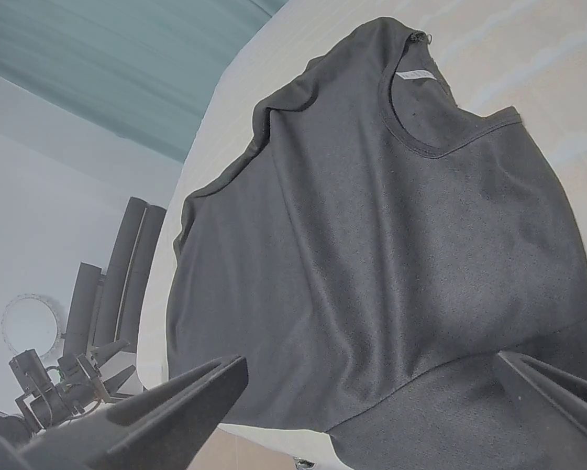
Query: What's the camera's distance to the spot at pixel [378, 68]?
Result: approx. 25.0 centimetres
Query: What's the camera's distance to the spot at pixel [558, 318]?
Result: approx. 8.5 centimetres
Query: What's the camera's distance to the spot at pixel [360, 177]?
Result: approx. 22.5 centimetres
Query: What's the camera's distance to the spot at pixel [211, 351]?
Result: approx. 34.8 centimetres
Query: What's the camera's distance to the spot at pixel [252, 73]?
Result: approx. 76.0 centimetres
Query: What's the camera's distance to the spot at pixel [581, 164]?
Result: approx. 9.2 centimetres
